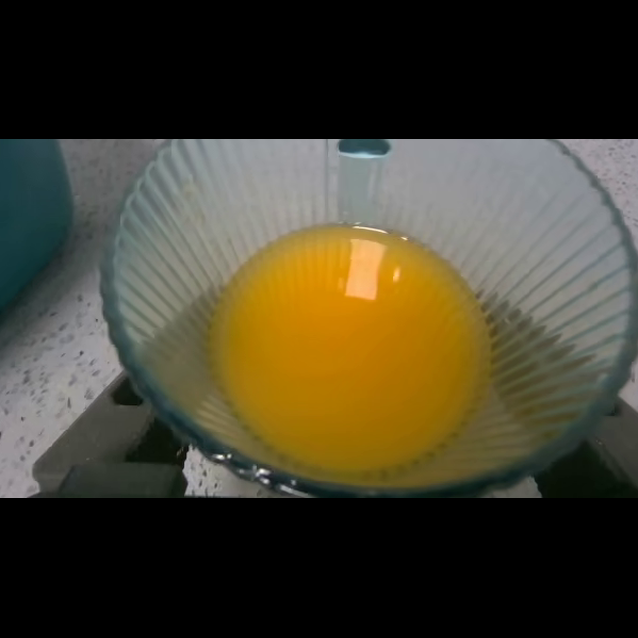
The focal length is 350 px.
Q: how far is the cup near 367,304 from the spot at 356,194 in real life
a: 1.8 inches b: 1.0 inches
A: a
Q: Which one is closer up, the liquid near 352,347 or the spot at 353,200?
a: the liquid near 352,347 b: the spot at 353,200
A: a
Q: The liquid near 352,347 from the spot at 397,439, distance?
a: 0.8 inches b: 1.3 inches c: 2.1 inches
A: b
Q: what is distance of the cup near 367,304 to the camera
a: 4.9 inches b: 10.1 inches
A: a
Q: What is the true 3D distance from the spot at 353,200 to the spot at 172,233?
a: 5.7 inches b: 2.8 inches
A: b
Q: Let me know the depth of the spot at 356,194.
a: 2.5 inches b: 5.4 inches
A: b
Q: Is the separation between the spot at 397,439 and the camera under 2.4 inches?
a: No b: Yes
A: a
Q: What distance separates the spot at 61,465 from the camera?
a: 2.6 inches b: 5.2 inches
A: a
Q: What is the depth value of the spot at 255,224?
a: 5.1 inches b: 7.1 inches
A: a
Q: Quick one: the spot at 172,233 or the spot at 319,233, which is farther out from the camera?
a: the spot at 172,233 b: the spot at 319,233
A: b
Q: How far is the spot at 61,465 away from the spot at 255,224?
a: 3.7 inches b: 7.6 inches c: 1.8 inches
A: a
